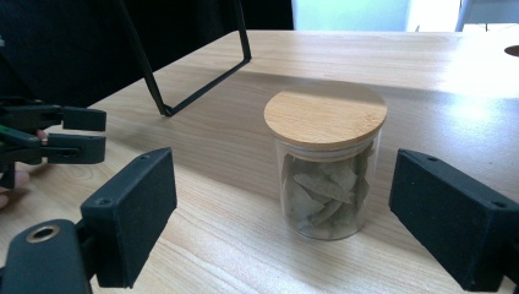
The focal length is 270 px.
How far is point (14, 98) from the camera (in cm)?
25.8
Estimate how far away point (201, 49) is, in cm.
58.5
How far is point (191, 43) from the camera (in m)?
1.440
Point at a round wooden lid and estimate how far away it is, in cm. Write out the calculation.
Pixel: (323, 115)
Endpoints: (265, 116), (384, 116)
Span in the image = 384 − 265 = 119 px
True span ≈ 6.4 cm
Distance from the camera = focal length × true span / span in the image = 270 × 6.4 / 119 = 14.5 cm
